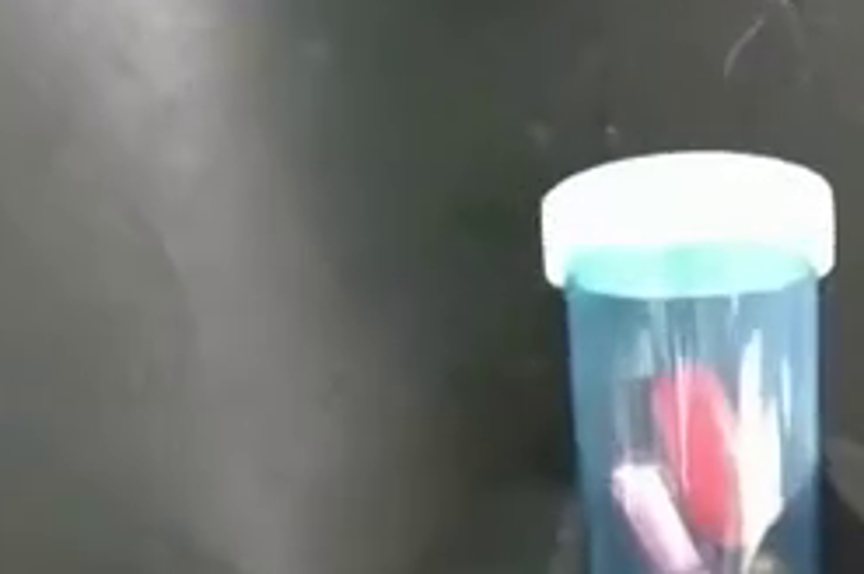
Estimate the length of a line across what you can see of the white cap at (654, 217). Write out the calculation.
Real span ≈ 2.5 cm
Opposite edges: (542, 222), (835, 210)
Apparent span = √((835 − 542)² + (222 − 210)²) = 293 px
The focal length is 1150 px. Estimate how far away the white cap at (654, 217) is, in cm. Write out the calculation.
Distance from the camera = focal length × real span / apparent span = 1150 × 2.5 / 293 = 9.8 cm
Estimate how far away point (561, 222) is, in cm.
9.5
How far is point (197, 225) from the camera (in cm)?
10.9
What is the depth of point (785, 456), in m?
0.092
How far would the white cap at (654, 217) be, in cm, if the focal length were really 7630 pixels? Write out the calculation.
Distance from the camera = focal length × real span / apparent span = 7630 × 2.5 / 293 = 65.1 cm
